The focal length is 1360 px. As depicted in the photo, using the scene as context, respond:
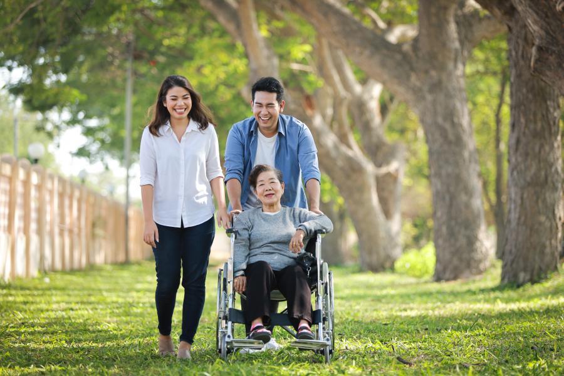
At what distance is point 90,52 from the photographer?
37581mm

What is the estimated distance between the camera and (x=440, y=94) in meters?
23.6

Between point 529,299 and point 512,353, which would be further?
point 529,299

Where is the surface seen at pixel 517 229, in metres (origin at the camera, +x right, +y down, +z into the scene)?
(3.21, 0.56, 18.56)

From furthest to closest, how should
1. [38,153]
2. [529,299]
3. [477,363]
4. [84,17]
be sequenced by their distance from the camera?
1. [38,153]
2. [84,17]
3. [529,299]
4. [477,363]

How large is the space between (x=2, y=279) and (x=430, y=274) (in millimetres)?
10944

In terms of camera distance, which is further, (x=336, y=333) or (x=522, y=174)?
(x=522, y=174)

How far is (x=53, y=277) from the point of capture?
25.7 meters

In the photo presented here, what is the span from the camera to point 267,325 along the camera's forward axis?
9.26m

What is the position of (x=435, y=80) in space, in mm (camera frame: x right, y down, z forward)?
(2665, -1869, 23713)

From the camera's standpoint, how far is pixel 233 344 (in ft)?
28.8

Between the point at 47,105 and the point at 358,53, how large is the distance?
1466 centimetres

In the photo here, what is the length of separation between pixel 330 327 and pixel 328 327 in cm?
1

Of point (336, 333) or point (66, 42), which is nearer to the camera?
point (336, 333)

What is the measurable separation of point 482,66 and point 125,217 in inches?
523

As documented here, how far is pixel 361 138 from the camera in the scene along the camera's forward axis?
37210 mm

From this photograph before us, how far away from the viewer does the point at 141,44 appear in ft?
132

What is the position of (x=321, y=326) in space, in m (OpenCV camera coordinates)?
(0.26, 0.91, 8.90)

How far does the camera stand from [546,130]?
59.1ft

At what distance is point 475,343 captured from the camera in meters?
10.1

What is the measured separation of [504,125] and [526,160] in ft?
115

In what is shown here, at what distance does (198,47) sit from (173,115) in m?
26.3

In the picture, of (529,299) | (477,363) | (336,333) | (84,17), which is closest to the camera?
(477,363)
